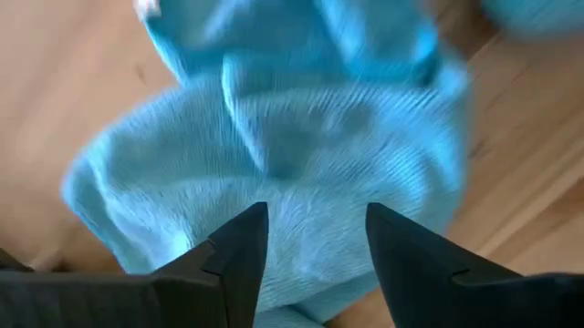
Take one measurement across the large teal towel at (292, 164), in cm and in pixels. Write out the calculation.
Physical size ~ 18.3 cm
Opposite edges: (74, 164), (465, 164)
Size in pixels = 465 - 74 = 391 px
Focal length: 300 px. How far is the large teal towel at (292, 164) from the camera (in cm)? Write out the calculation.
Depth = focal length * physical size / size in pixels = 300 * 18.3 / 391 = 14.0 cm
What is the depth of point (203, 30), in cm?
13.5
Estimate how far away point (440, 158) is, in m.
0.124
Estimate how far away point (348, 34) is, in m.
0.123
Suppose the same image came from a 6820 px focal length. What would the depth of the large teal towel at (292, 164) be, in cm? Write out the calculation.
Depth = focal length * physical size / size in pixels = 6820 * 18.3 / 391 = 319.2 cm
